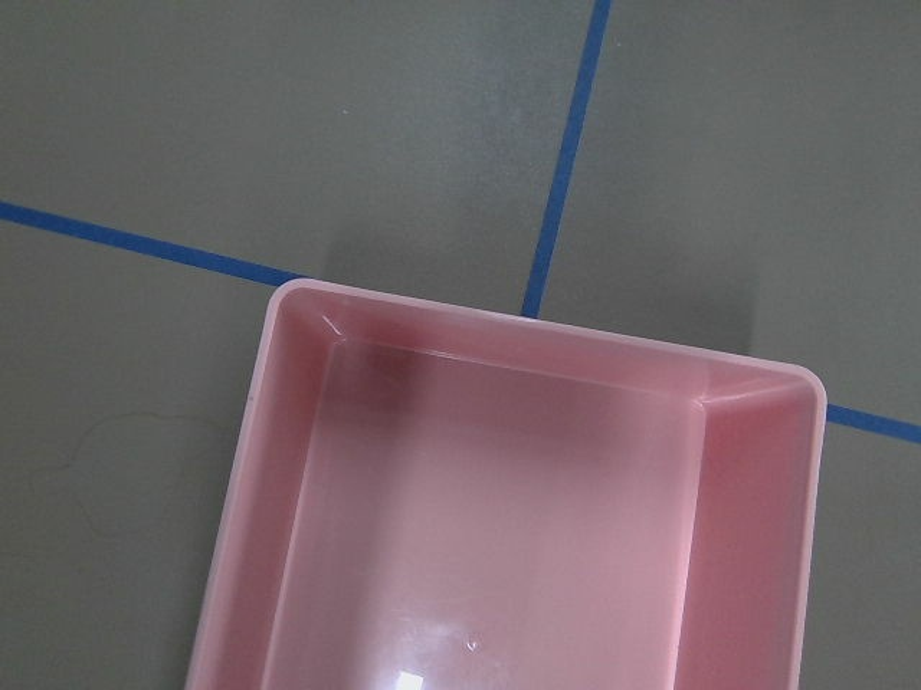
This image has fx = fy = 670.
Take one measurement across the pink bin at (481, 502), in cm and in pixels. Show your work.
Actual size ≈ 24.3 cm
Edge pixels: (230, 483), (810, 541)
Size in pixels = √((810 − 230)² + (541 − 483)²) = 583 px
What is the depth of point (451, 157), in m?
0.40
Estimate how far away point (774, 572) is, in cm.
29.5
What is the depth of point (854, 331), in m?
0.40
